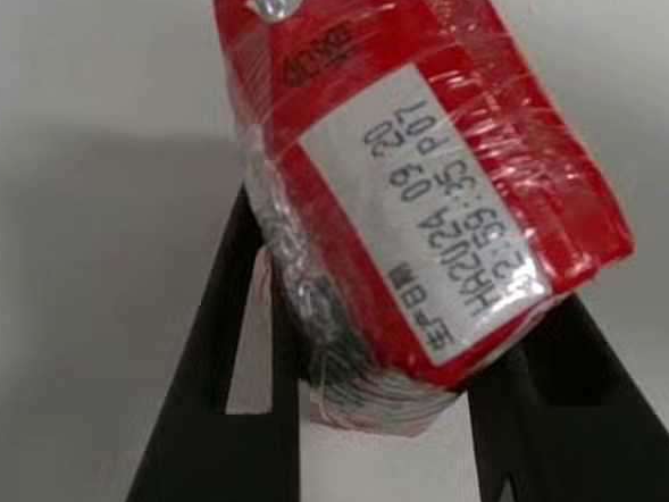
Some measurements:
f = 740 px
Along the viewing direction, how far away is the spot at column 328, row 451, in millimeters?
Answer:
About 144mm.
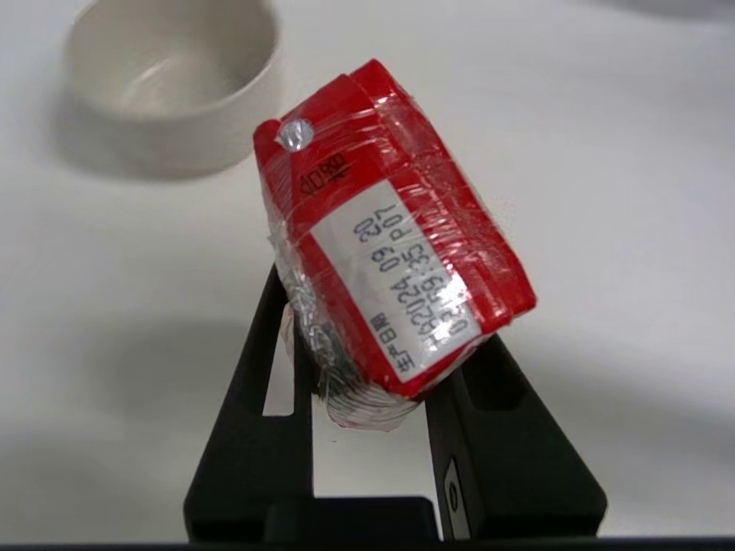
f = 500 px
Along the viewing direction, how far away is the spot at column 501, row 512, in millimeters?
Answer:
About 64mm.
